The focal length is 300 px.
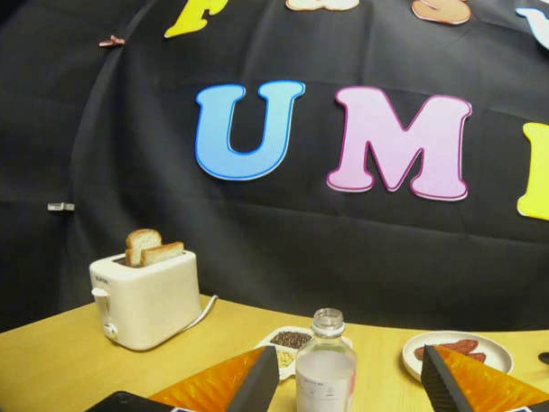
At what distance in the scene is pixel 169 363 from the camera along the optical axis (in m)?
0.397

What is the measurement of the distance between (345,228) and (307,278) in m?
0.174

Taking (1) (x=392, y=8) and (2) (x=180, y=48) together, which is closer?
(1) (x=392, y=8)

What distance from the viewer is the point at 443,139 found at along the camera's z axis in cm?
60.0

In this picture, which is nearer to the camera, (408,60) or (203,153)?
(408,60)

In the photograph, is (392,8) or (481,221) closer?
(481,221)

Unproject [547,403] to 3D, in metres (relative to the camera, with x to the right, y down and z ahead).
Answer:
(0.077, 0.070, 0.039)

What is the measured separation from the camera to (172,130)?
864 mm

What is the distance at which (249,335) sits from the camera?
50.8 centimetres

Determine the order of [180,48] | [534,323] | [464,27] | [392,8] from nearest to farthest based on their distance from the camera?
1. [534,323]
2. [464,27]
3. [392,8]
4. [180,48]

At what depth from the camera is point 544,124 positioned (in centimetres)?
50.0

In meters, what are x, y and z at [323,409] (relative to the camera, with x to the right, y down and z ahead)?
(0.028, 0.206, 0.202)

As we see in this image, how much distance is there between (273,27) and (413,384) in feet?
3.452

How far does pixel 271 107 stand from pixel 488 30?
0.699 metres

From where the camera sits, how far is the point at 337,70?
0.697m

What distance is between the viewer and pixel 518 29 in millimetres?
514

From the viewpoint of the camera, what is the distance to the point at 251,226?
2.503 ft

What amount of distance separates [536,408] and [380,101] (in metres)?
0.738

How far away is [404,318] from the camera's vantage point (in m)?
0.623

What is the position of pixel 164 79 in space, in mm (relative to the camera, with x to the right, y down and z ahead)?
(-415, -499, 898)

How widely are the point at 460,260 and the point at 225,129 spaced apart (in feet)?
2.373

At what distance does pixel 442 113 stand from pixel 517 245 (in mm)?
422

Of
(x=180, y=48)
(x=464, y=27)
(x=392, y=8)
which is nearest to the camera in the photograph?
(x=464, y=27)
